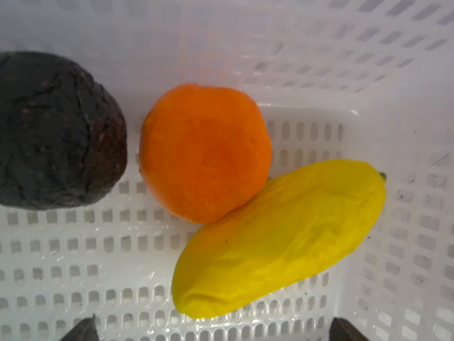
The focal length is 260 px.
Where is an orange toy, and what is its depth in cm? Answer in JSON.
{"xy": [206, 146], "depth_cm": 10.7}
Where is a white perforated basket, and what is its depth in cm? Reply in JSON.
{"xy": [416, 66], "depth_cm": 11.9}
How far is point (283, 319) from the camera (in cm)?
18.5
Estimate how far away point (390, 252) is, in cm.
15.5
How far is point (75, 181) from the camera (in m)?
0.095
